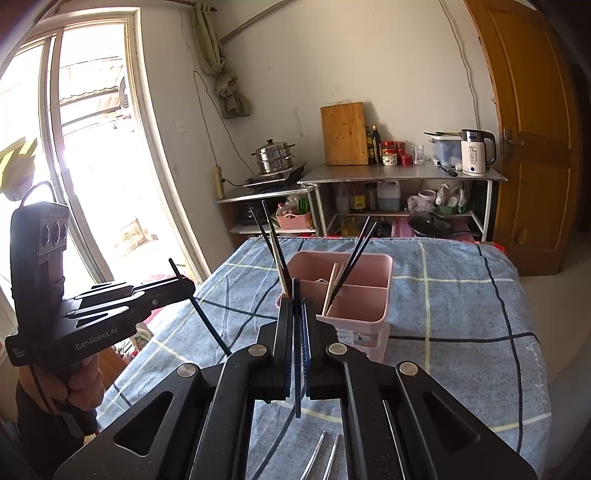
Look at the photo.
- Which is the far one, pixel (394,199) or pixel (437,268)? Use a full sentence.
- For pixel (394,199) versus pixel (437,268), the deeper object is pixel (394,199).
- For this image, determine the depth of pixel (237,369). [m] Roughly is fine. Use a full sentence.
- Along the camera's viewing axis, pixel (237,369) is 0.07 m out.
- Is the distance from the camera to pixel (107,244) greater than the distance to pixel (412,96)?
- yes
